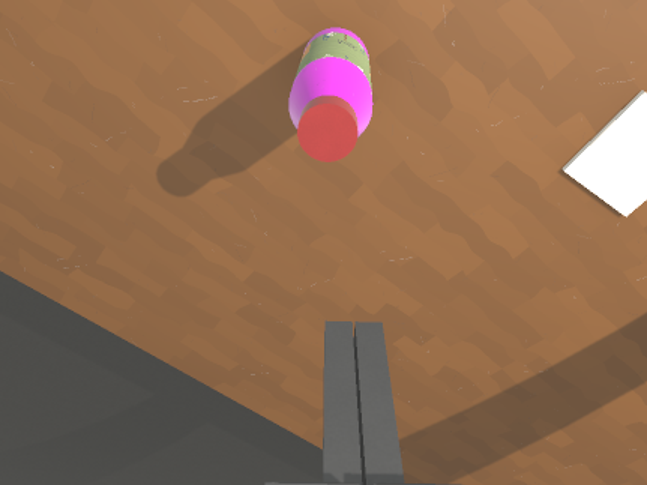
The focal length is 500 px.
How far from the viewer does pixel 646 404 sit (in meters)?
0.538

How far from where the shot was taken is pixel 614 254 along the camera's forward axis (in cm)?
43.3

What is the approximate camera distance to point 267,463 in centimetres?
202.1

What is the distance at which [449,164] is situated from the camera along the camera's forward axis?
1.295ft

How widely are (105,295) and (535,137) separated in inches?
16.02

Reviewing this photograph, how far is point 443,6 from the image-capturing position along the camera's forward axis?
0.334 m

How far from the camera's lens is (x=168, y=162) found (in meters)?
0.407

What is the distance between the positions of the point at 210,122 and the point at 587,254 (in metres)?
0.335

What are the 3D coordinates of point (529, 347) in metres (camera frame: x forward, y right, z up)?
(0.499, 0.208, -0.106)

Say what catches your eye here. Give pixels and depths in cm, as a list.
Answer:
- tile (635, 155): 37.8 cm
- bottle (332, 95): 25.4 cm

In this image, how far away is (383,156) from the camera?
0.394m

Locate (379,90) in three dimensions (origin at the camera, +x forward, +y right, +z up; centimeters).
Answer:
(36.6, 4.0, 10.9)

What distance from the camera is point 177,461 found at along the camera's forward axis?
2.045 m
